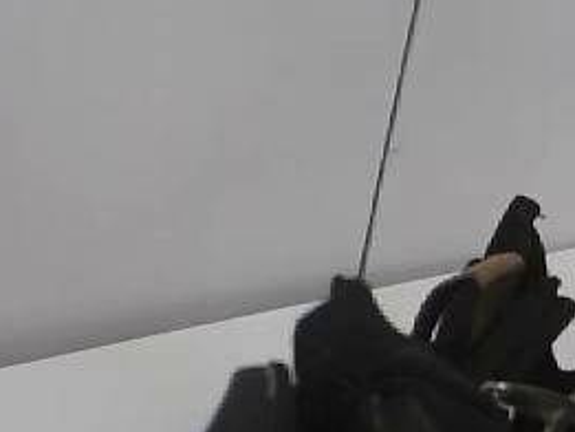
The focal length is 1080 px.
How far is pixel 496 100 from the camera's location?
0.634 m

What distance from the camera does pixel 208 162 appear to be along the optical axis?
55.9 cm

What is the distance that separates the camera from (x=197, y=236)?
58.2 centimetres

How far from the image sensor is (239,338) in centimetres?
59.4

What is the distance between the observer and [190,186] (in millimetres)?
562

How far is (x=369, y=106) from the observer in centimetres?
59.2

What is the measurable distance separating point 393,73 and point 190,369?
0.628 ft

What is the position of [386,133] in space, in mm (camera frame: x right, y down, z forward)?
(56, -47, 609)

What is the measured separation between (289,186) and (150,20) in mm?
137

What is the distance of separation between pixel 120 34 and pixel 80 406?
0.588 ft

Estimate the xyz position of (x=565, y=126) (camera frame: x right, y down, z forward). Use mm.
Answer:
(174, -56, 677)

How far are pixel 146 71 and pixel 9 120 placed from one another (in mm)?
67

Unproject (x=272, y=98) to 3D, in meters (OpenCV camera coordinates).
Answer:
(-0.008, -0.061, 0.557)

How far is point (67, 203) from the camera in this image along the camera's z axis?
0.532 meters

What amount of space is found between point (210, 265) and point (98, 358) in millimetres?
80

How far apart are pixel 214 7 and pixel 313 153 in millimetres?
113

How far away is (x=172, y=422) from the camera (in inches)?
20.82

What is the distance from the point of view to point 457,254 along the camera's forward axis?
69.1 cm
